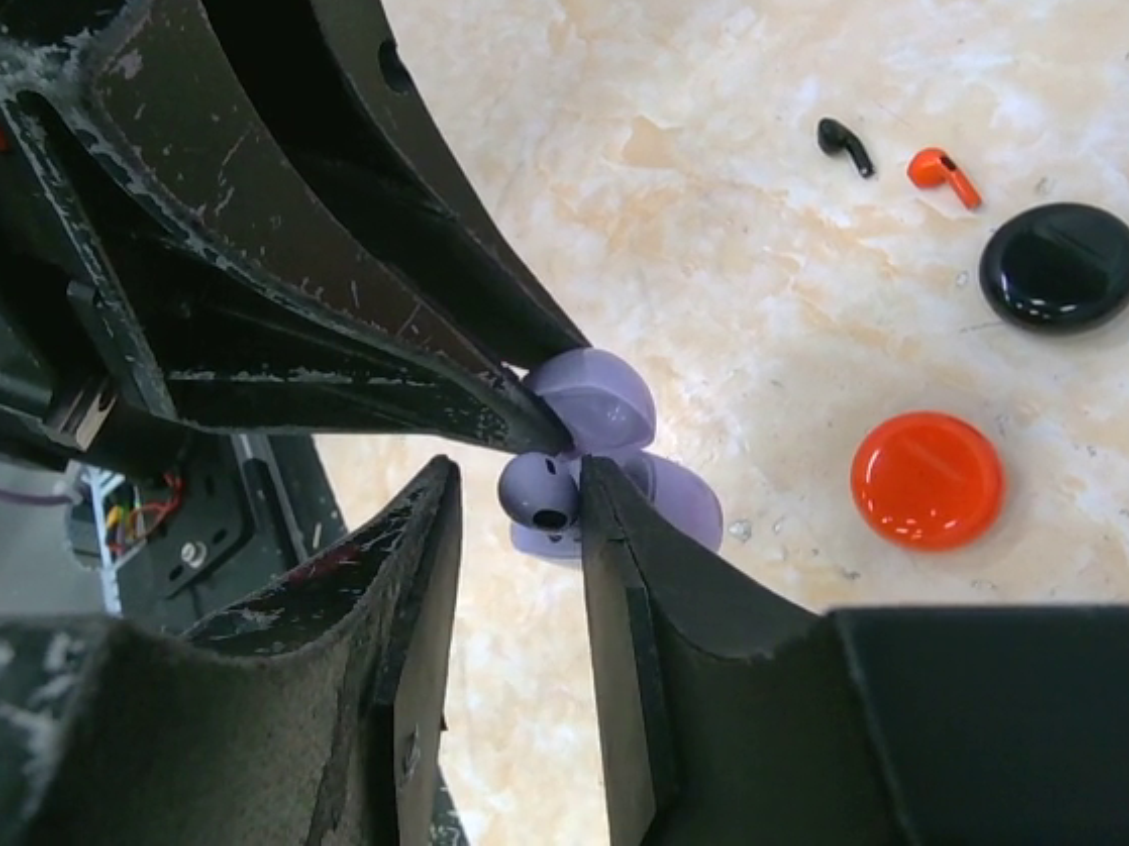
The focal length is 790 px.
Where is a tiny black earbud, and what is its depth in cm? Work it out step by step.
Pixel: (835, 138)
Endpoints: (818, 127), (873, 168)
Span in pixels = sqrt((873 - 818)^2 + (168 - 127)^2) = 69 px
True span: about 3.0 cm
Depth = focal length * true span / span in pixels = 790 * 3.0 / 69 = 34.3 cm
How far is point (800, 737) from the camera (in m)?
0.043
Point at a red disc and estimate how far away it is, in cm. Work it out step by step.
Pixel: (924, 471)
Endpoints: (928, 412), (928, 550)
Span in pixels = 550 - 412 = 138 px
True span: about 4.7 cm
Depth = focal length * true span / span in pixels = 790 * 4.7 / 138 = 26.9 cm
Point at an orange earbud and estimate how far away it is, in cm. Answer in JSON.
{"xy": [934, 168], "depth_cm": 31.5}
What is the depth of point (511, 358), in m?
0.173
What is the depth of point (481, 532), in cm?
36.8
